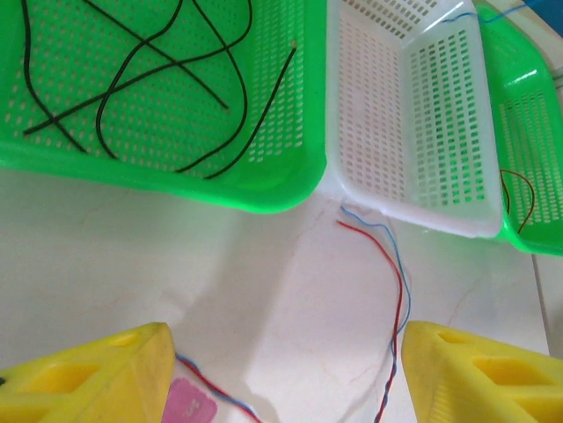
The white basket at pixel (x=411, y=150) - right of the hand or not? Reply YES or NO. YES
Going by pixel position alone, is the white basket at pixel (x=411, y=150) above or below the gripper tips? above
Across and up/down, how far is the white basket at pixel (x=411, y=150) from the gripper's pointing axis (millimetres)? right 177, then down 61
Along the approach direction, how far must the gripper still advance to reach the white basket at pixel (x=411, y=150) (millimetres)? 406
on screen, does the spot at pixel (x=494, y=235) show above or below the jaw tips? above
